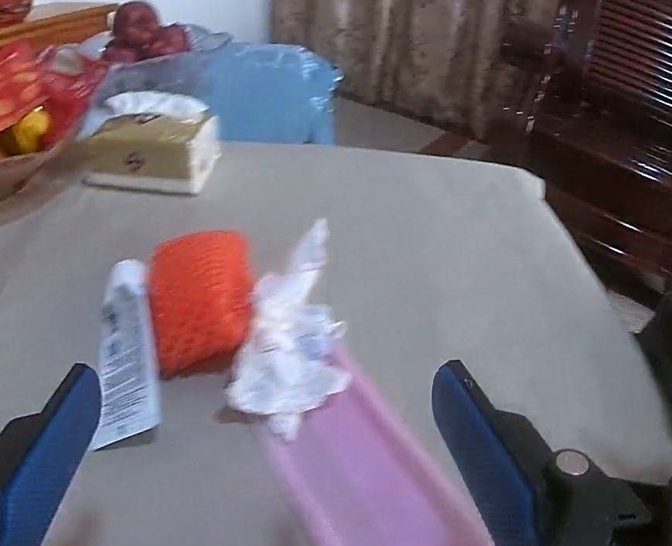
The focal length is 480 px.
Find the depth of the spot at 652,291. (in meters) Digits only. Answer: 1.218
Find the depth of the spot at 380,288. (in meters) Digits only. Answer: 0.352
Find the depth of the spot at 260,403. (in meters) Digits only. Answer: 0.237
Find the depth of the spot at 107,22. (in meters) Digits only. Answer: 1.171
